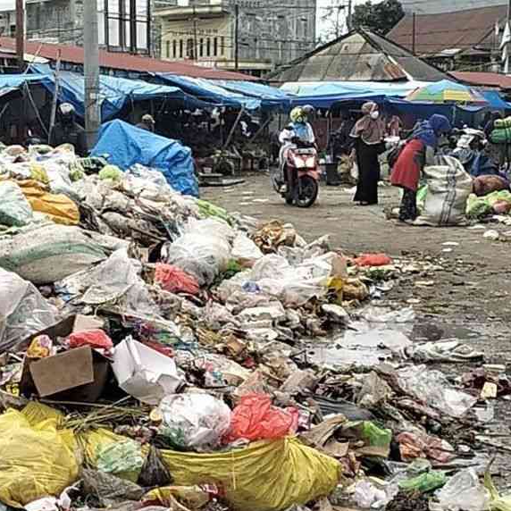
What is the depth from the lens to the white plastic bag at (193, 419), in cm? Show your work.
Edge pixels: (157, 413), (231, 413)
True size across the line of sight ≈ 28.8 cm
Apparent size = 231 − 157 = 74 px
Focal length ≈ 1160 px
Depth = focal length × true size / apparent size = 1160 × 28.8 / 74 = 451.5 cm
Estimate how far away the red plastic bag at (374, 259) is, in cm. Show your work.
Edge pixels: (353, 260), (391, 259)
True size across the line of sight ≈ 34.8 cm
Apparent size = √((391 − 353)² + (260 − 259)²) = 38 px
Depth = focal length × true size / apparent size = 1160 × 34.8 / 38 = 1062.3 cm
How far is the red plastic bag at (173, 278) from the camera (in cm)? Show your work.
Edge pixels: (153, 276), (199, 286)
True size across the line of sight ≈ 32.1 cm
Apparent size = √((199 − 153)² + (286 − 276)²) = 47 px
Depth = focal length × true size / apparent size = 1160 × 32.1 / 47 = 792.3 cm
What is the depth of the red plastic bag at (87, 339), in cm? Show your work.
Edge pixels: (67, 339), (113, 345)
True size across the line of sight ≈ 20.0 cm
Apparent size = √((113 − 67)² + (345 − 339)²) = 46 px
Depth = focal length × true size / apparent size = 1160 × 20.0 / 46 = 504.3 cm
